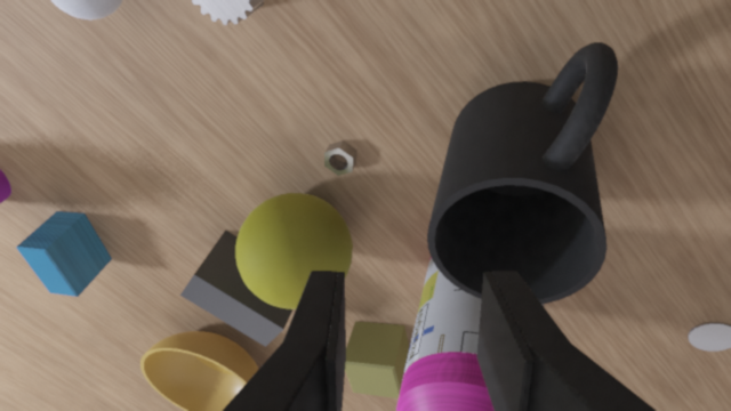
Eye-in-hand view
Depth estimate for the ball near (290, 246), please. about 25.8 cm
Depth estimate for the coin near (711, 336), please. about 29.3 cm
Depth estimate for the nut near (336, 163), please. about 28.2 cm
Depth estimate for the cube near (377, 359), please. about 34.2 cm
